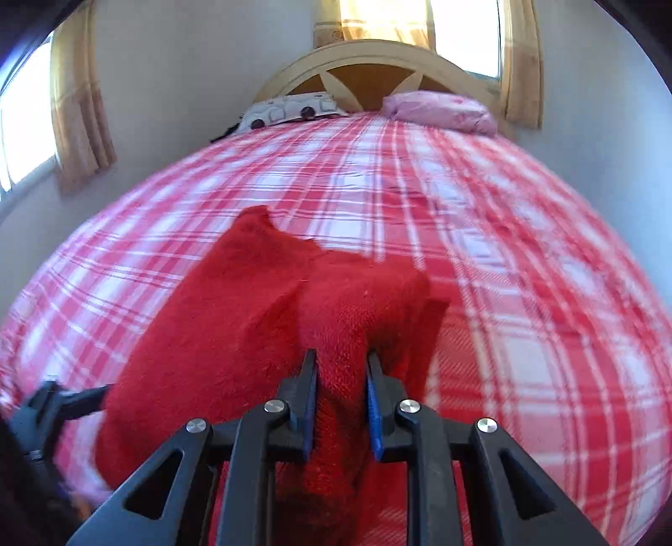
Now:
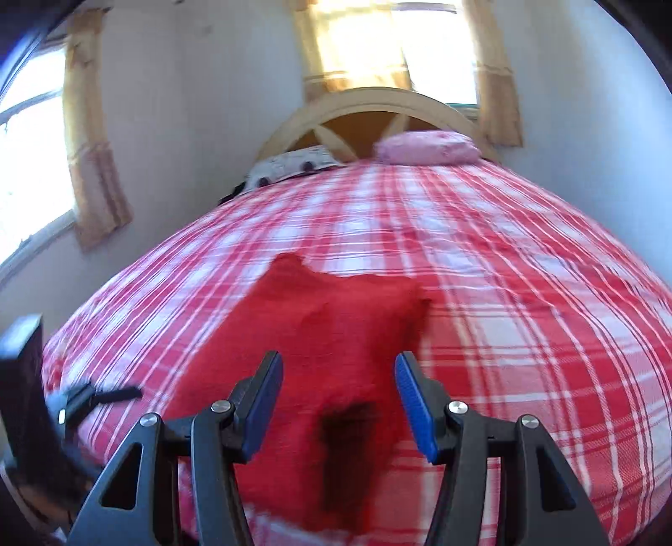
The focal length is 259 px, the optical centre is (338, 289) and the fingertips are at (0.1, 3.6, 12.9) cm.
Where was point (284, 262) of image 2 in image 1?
[250, 219]
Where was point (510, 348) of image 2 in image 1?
[537, 387]
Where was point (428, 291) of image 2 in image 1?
[440, 284]
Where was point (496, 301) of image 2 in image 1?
[522, 314]
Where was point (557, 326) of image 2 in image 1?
[586, 361]
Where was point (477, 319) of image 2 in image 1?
[501, 338]
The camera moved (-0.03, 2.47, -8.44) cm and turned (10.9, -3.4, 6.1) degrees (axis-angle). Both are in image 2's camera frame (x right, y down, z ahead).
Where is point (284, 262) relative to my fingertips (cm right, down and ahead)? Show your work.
Match in image 1: (250, 219)
Lens distortion: too large to triangulate
Depth by eye: about 33.8 cm
Right of the camera = (x - centre x) * depth / focal length = (284 - 338) * 33.8 / 259 = -7.0 cm
Down from the camera = (y - centre y) * depth / focal length = (262 - 289) * 33.8 / 259 = -3.5 cm
From the fingertips = (right, down, depth) - fingertips = (-7.0, -3.5, 33.8) - (0.1, 3.6, 12.9) = (-7.1, -7.1, 20.9) cm
Would closing now pinch that exact spot? no
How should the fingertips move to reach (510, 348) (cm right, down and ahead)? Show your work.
Match in image 1: (537, 387)
Lens distortion: too large to triangulate
Depth by eye: about 19.9 cm
Right of the camera: about 16.2 cm
Down from the camera: about 5.6 cm
From the fingertips = (right, down, depth) - fingertips = (16.2, 5.6, 19.9) - (0.1, 3.6, 12.9) = (16.1, 2.0, 7.0) cm
Would closing now pinch that exact spot? no
